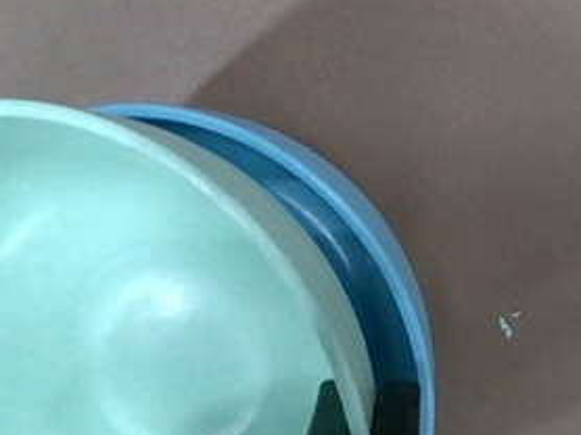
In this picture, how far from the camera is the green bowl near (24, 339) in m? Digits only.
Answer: 0.201
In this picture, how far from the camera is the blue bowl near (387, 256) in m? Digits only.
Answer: 0.178
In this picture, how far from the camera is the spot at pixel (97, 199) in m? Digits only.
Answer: 0.185
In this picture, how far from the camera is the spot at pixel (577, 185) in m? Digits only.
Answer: 0.198
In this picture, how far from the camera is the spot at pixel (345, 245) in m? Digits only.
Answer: 0.184
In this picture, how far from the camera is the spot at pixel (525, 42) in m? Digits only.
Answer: 0.194
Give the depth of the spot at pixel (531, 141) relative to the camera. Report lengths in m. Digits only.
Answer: 0.199
